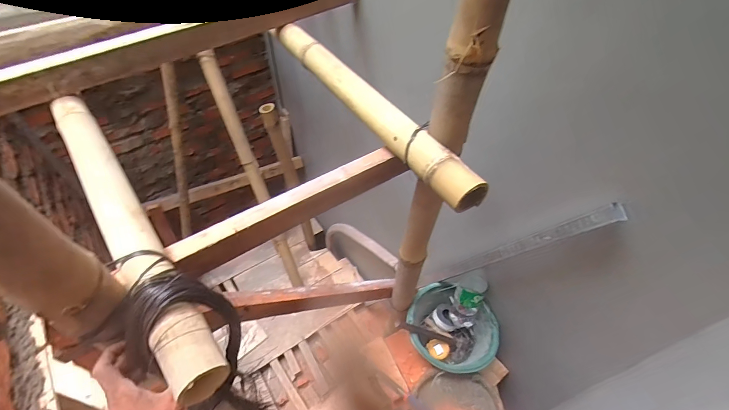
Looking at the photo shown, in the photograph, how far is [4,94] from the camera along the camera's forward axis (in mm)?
606

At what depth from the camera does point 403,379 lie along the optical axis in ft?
3.623

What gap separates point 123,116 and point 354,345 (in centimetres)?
145.2

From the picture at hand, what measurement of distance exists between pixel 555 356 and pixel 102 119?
1773mm

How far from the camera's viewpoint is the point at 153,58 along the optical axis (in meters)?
0.733

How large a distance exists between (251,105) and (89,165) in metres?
1.262

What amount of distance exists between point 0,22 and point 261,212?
856 millimetres

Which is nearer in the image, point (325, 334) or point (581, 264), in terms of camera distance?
point (581, 264)

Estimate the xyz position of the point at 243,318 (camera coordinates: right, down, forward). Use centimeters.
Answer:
(-24.0, 22.6, 69.8)

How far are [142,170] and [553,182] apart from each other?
1629mm

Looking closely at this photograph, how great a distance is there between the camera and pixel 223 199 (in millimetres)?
1926

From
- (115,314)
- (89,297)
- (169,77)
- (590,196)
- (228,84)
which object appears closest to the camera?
(89,297)

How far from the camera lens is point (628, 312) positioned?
73.5 cm

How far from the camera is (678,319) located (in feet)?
2.079

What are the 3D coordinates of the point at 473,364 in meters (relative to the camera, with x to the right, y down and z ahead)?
(0.315, 0.461, 1.019)

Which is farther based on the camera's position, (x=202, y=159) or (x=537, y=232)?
(x=202, y=159)

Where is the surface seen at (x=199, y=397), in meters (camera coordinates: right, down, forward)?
(-0.175, 0.204, 0.374)

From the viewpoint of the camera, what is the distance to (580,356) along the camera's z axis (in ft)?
2.987

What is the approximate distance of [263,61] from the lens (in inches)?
61.68

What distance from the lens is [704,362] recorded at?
52.8 cm

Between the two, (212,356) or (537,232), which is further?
(537,232)

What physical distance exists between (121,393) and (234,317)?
0.473 ft

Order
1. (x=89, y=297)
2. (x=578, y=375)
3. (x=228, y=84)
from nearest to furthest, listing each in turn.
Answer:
(x=89, y=297) → (x=578, y=375) → (x=228, y=84)
